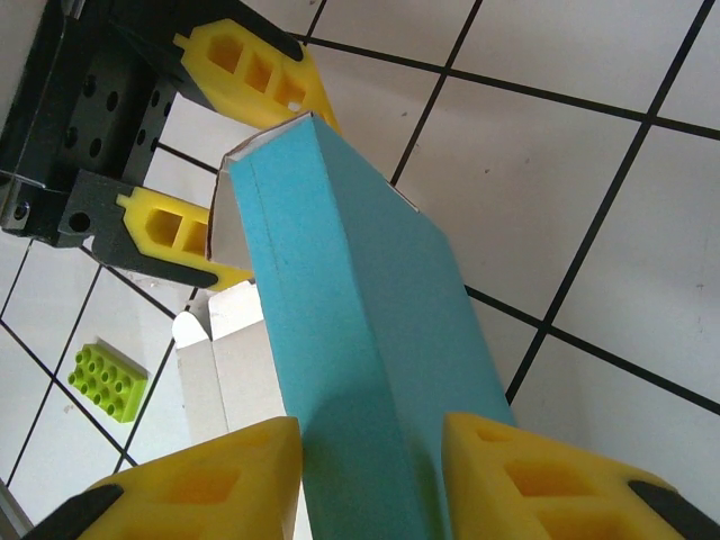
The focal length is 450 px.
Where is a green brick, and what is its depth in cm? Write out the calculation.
Pixel: (104, 377)
Opposite edges: (94, 403), (122, 361)
Size in pixels = sqrt((122 - 94)^2 + (403 - 361)^2) = 50 px
Real size: about 3.3 cm
Distance = focal length * real size / size in pixels = 450 * 3.3 / 50 = 29.7 cm
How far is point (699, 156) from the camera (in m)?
0.180
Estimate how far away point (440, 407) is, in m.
0.112
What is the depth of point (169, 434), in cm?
28.4
